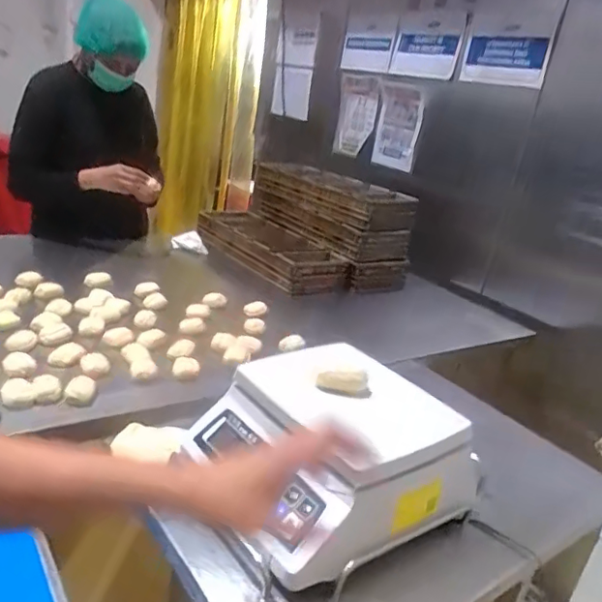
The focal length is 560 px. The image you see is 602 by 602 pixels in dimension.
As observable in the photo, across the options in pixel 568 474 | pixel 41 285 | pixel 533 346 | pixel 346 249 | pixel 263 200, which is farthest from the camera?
pixel 263 200

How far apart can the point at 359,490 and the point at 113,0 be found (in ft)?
5.119

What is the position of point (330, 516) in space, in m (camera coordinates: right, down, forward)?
(0.029, 0.210, 0.549)

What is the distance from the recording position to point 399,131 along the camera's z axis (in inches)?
88.87

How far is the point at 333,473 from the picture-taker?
54.9 centimetres

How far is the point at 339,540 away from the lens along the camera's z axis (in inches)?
21.67

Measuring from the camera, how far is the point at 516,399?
5.477 feet

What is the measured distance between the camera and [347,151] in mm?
2530

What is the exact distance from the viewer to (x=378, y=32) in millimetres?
2022

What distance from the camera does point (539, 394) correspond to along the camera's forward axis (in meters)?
1.651

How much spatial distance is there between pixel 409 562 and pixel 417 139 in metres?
1.794

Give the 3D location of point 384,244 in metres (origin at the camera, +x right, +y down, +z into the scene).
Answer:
(0.264, -0.179, 1.771)

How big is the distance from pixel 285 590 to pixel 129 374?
62.7cm

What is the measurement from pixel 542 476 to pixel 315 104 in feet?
7.525

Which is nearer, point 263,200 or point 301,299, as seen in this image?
point 301,299

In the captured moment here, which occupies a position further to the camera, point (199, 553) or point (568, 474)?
point (568, 474)

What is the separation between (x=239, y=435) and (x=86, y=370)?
490mm

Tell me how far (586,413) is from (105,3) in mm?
1764

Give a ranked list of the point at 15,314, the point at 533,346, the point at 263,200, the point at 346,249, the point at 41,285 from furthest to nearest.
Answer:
the point at 263,200, the point at 346,249, the point at 533,346, the point at 41,285, the point at 15,314

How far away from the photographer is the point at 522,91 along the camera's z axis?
1.465 metres

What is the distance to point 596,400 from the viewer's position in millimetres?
1531

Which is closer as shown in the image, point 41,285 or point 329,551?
point 329,551

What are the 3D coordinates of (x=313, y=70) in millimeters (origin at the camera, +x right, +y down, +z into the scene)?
(56, -1072, 2607)
